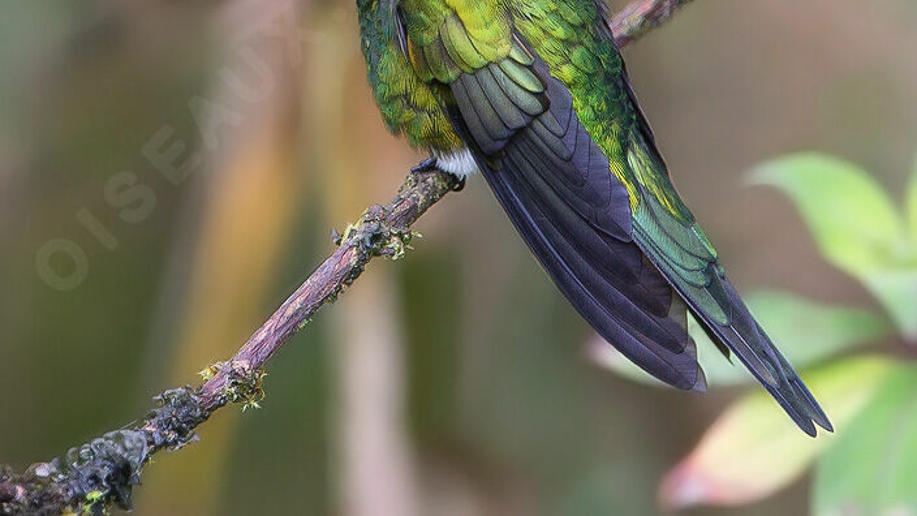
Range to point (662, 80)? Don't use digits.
Thirty-eight centimetres.
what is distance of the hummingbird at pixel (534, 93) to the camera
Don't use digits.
Twenty-six centimetres.
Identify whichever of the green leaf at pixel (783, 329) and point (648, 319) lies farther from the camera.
The green leaf at pixel (783, 329).
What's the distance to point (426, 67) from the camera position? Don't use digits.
Twenty-six centimetres.
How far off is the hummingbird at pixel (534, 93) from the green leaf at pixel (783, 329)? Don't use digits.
Seven centimetres.
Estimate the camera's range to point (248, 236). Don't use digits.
Thirty-seven centimetres.
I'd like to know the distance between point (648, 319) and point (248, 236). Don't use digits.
Fifteen centimetres.
